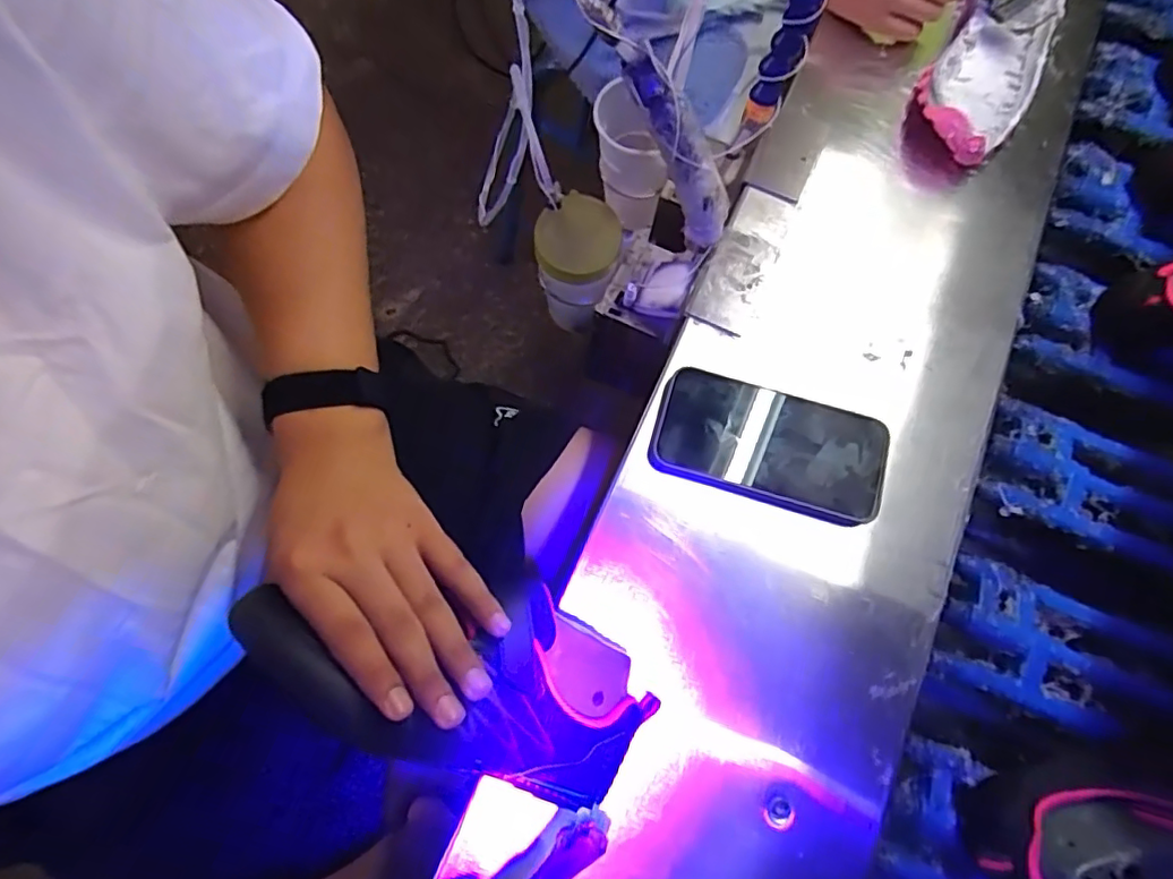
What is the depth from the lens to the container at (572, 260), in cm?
58.2
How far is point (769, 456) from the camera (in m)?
0.44
